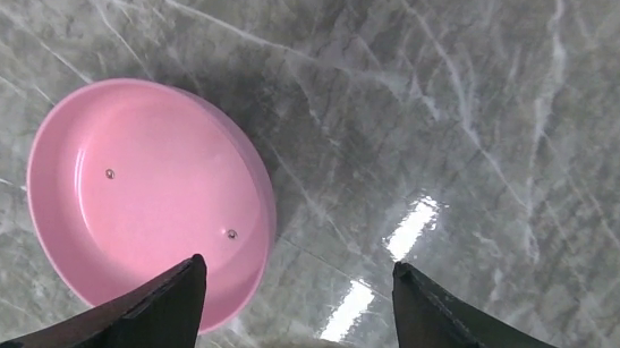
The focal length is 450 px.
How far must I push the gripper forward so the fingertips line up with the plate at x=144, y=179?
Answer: 61 mm
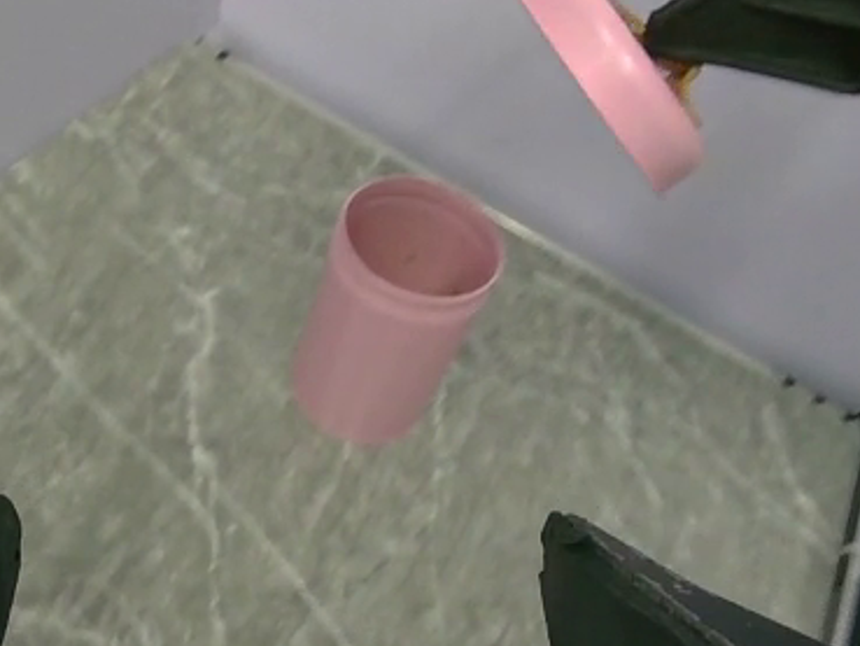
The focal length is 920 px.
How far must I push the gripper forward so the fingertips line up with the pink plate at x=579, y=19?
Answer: 231 mm
